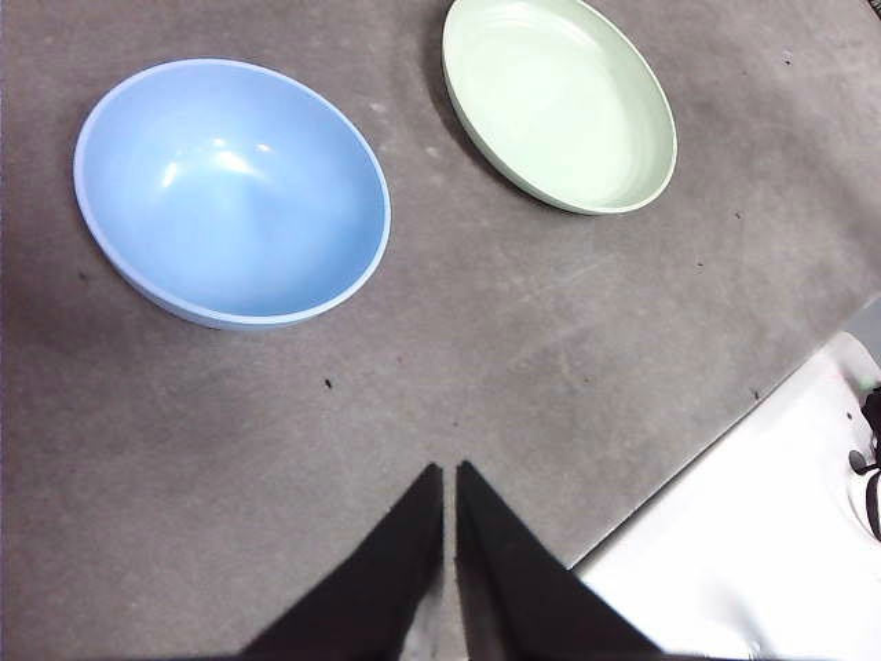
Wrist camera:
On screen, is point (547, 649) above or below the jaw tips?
In the picture, point (547, 649) is below the jaw tips.
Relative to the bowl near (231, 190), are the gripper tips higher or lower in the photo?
The gripper tips are lower in the photo.
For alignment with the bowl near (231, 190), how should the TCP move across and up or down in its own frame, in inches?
The in-plane displacement from the gripper axis to the bowl near (231, 190) amounts to 4.6 inches to the left and 1.0 inches up.
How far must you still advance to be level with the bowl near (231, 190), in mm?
In the gripper's forward direction, the gap from the tips to the bowl near (231, 190) measures 231 millimeters.
